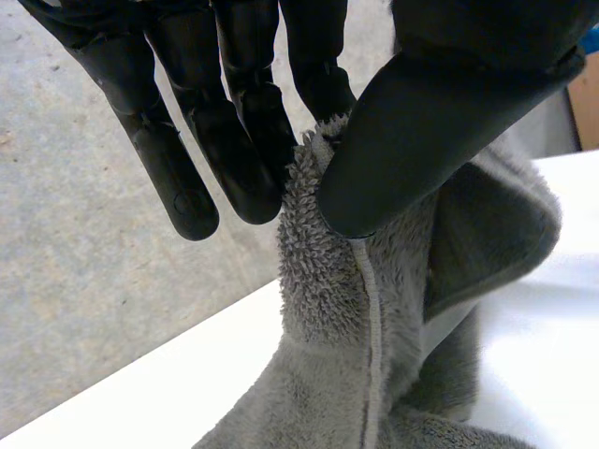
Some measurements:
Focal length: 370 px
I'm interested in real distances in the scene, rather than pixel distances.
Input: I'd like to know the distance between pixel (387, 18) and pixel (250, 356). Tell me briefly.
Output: I get 84.0 centimetres.
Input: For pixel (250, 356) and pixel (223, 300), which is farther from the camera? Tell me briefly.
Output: Pixel (223, 300) is the more distant one.
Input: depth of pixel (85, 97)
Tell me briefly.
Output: Estimated at 59.7 centimetres.
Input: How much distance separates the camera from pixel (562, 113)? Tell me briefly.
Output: Estimated at 121.1 centimetres.
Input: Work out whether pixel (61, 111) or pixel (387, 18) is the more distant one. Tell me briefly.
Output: Pixel (387, 18) lies farther out.
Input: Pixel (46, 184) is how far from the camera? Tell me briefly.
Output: Roughly 57.4 centimetres from the viewpoint.
